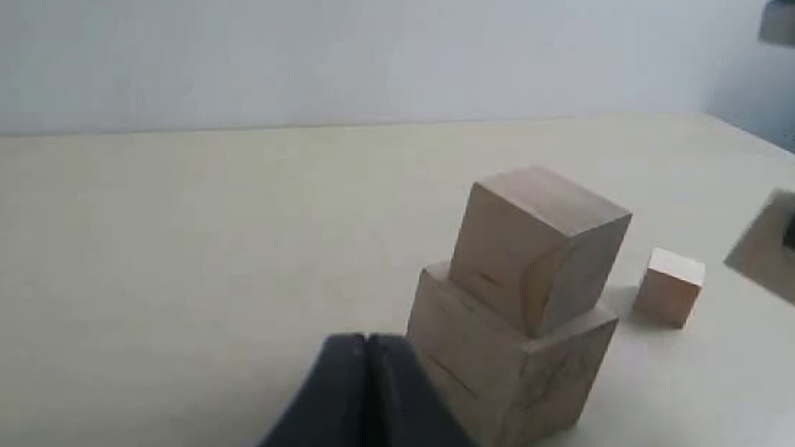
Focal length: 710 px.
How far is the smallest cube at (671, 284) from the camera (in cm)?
54.9
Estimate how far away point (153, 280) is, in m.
0.488
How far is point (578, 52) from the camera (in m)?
0.925
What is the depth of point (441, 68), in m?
0.841
